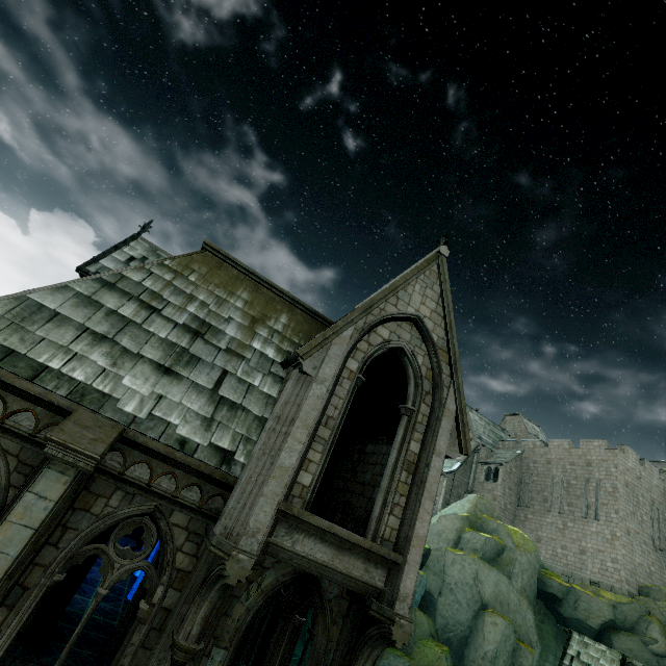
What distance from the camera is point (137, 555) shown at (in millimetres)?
6605

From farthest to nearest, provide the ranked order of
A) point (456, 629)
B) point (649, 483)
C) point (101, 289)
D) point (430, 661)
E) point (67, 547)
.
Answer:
1. point (649, 483)
2. point (456, 629)
3. point (430, 661)
4. point (101, 289)
5. point (67, 547)

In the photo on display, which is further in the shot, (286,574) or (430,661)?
(430,661)

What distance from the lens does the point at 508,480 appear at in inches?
1427

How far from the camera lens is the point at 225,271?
36.6 ft

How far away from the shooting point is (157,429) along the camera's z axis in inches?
276

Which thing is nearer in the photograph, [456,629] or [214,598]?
[214,598]

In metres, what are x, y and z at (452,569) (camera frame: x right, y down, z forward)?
(8.51, 16.92, 23.80)

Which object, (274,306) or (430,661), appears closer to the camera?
(274,306)

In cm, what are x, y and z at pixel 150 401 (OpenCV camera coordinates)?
(-399, 149, 727)

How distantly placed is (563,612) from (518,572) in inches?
144

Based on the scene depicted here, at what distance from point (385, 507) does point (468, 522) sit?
79.4 feet

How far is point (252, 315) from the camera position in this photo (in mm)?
10602

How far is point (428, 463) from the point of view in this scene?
8.38m

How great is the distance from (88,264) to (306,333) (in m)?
7.56

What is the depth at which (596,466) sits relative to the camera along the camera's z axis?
31.3 m

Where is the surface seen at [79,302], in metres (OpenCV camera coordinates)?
(-5.87, -0.71, 7.72)

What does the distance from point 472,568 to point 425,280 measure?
2287 centimetres

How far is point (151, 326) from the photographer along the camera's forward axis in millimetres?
8367

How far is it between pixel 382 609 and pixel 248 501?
11.9ft

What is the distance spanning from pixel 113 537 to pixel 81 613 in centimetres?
1027

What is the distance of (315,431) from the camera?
7504 mm

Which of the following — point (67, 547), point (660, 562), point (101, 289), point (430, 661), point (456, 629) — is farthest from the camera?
point (660, 562)
